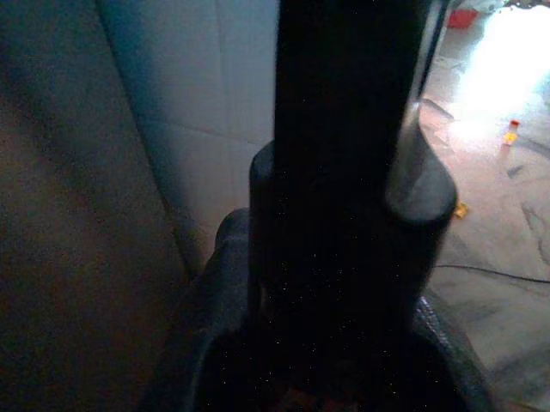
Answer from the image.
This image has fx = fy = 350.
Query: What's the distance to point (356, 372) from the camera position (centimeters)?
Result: 6.4 centimeters, roughly.
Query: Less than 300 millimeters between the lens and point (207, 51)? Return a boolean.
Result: False
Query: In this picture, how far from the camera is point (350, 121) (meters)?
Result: The depth is 0.052 meters.
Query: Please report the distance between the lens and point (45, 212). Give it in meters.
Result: Its depth is about 0.363 meters.
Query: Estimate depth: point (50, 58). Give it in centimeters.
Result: Somewhere near 32.6 centimeters.
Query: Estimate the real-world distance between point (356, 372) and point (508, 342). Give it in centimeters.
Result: roughly 99.4 centimeters
